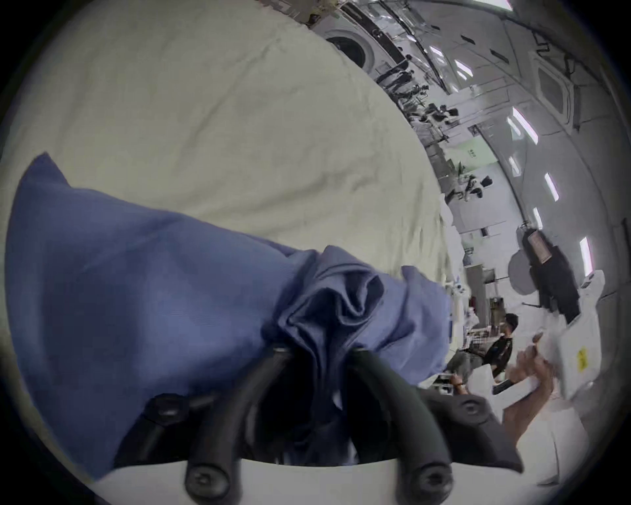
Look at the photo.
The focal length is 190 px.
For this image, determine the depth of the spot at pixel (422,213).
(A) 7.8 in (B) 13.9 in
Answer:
(B) 13.9 in
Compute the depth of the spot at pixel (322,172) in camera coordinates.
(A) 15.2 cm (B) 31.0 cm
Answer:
(A) 15.2 cm
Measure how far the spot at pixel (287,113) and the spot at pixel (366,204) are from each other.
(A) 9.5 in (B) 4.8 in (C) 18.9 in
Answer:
(B) 4.8 in
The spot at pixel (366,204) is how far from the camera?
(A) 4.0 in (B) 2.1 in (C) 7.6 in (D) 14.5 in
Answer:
(C) 7.6 in
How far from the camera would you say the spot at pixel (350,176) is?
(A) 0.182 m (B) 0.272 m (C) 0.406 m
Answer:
(A) 0.182 m
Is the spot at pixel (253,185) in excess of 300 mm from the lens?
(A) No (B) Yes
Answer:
(A) No
